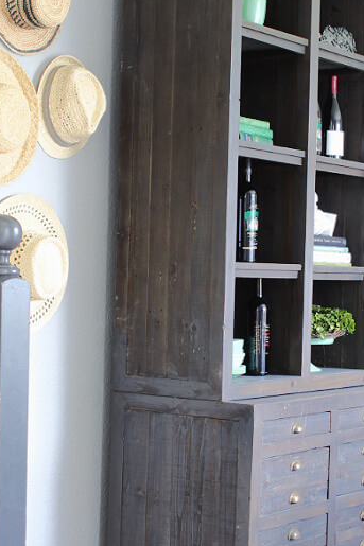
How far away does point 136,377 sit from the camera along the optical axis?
10.6 feet

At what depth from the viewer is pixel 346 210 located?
380 centimetres

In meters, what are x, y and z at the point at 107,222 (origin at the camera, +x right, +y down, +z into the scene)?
(-0.23, -0.16, 3.38)

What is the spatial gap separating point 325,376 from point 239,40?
1.10 metres

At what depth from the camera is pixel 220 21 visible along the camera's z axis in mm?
3098

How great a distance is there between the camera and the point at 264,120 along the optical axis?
3.60 m

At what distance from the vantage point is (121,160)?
333 cm

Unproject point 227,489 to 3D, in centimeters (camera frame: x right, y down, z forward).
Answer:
(13, 61, 302)

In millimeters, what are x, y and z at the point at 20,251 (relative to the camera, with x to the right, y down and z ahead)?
(-439, -58, 2958)

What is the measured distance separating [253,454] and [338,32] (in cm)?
152

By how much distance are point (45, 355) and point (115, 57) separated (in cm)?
96

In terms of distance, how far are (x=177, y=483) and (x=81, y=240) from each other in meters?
0.79

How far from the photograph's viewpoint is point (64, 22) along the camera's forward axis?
323cm

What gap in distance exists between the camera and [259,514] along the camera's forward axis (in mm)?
3015

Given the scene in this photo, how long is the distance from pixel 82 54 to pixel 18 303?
152cm

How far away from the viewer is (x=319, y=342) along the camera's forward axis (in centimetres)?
360

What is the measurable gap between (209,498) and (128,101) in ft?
4.01

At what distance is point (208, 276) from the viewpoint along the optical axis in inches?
121
